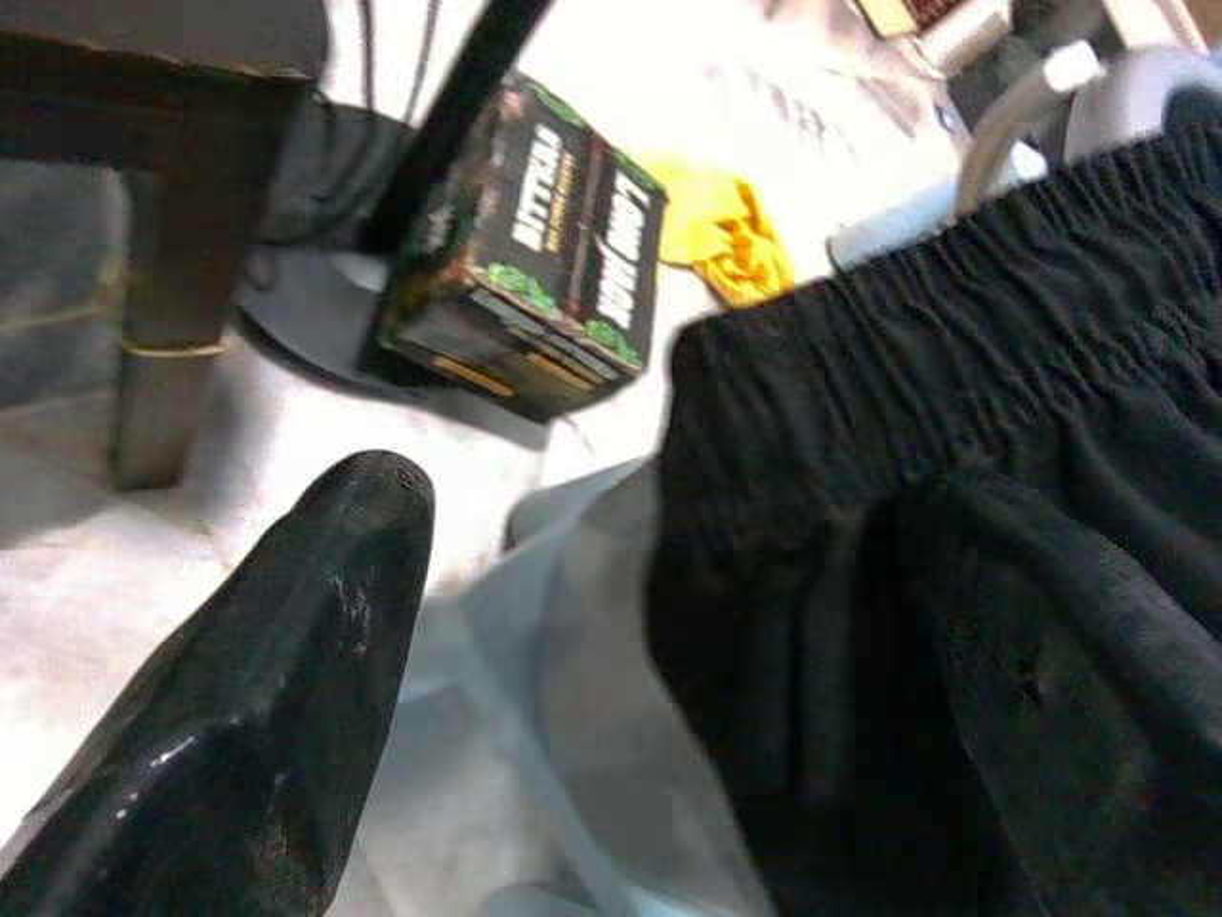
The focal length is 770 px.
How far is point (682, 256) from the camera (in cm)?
100.2
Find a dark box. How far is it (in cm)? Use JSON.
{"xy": [520, 291], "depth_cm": 63.9}
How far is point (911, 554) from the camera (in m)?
0.094
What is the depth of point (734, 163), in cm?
116.3
